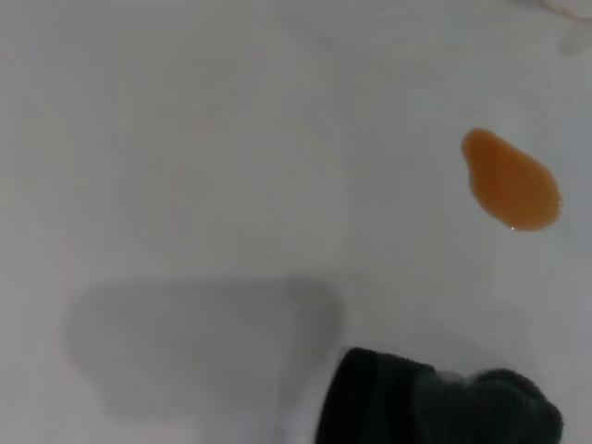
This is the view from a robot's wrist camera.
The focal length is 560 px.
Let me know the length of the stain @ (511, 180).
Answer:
4.7 cm
